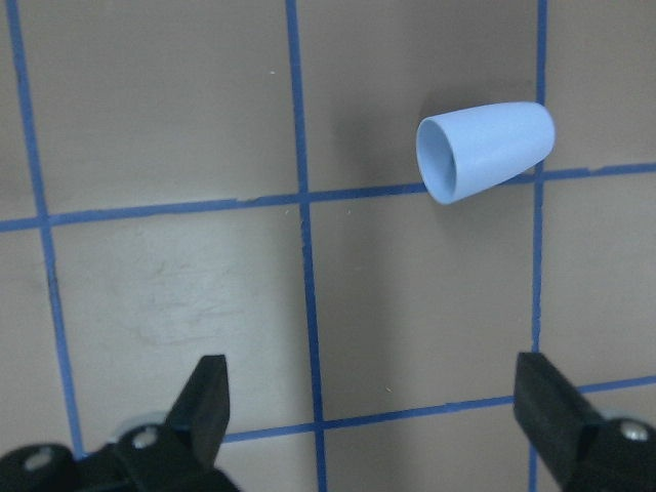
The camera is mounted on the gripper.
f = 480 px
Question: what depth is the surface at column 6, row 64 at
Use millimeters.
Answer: 411 mm

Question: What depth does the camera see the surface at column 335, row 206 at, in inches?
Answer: 18.4 in

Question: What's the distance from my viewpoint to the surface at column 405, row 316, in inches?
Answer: 19.5 in

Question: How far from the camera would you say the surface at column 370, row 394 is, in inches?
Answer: 19.8 in

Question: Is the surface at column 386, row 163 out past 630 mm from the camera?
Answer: no

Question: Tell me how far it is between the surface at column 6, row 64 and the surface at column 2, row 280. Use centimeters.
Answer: 19.2 cm

